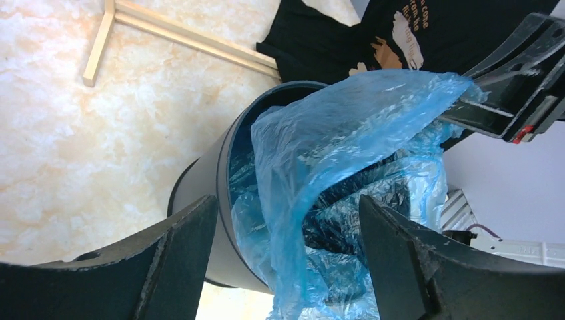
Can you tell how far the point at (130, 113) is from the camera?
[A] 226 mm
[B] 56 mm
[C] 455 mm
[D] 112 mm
C
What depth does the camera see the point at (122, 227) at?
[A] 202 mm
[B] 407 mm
B
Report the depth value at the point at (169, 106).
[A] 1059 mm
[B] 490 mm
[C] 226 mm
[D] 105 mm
B
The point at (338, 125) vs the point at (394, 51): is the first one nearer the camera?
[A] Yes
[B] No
A
